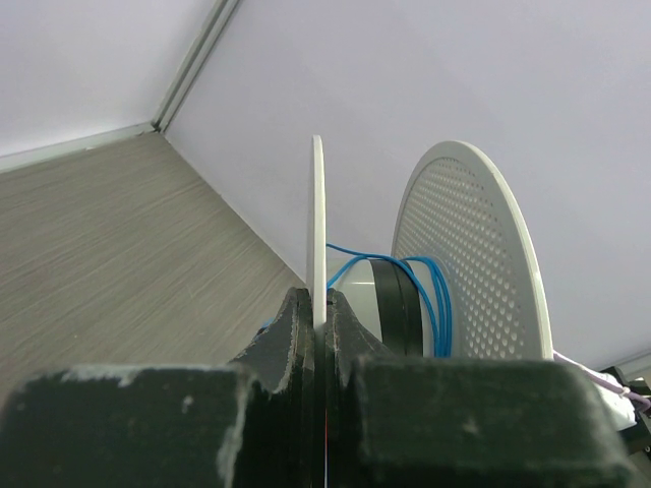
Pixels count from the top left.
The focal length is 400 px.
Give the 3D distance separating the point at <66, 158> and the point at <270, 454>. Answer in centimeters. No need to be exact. 78
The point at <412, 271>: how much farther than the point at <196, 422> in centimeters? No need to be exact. 15
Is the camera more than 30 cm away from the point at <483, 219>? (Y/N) N
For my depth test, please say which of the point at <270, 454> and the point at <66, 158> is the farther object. point at <66, 158>
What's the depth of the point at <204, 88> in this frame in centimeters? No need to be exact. 84
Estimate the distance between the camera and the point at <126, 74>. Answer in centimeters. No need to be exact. 70
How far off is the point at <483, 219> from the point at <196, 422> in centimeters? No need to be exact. 14
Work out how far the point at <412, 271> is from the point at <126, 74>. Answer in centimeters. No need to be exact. 72
